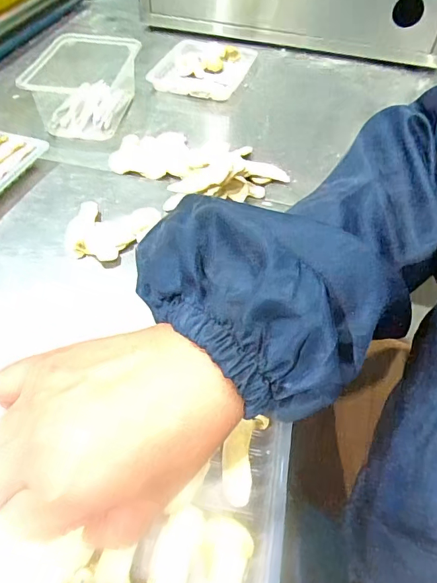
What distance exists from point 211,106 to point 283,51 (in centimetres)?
24.5

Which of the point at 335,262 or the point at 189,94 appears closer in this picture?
the point at 335,262

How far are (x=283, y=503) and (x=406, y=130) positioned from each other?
0.232 meters

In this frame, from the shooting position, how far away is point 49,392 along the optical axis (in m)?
0.194

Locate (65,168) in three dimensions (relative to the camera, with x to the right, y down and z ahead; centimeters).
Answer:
(-17.8, -14.3, 49.4)

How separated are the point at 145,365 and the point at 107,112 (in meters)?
0.450

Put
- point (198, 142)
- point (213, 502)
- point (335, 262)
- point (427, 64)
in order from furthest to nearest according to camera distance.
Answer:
point (427, 64) > point (198, 142) > point (213, 502) > point (335, 262)

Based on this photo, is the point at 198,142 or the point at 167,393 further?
the point at 198,142

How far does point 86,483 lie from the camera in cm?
17.5

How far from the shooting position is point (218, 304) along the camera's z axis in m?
0.197

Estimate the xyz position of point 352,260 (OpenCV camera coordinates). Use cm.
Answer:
(6.9, -1.6, 21.9)

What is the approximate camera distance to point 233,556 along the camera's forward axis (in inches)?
9.79

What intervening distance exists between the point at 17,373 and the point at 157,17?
2.529ft

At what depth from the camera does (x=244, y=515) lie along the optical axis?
0.867 ft

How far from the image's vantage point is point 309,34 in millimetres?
763

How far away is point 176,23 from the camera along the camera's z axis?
77.0 cm

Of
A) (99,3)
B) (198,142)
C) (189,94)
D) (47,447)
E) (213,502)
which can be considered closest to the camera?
(47,447)

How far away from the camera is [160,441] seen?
18.4cm

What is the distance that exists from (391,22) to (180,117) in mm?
397

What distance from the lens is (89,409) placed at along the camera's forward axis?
0.188 meters

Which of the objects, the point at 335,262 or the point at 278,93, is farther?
the point at 278,93

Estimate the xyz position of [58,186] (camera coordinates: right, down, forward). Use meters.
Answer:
(-0.176, -0.115, 0.468)

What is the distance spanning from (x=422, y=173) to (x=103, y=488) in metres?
0.232
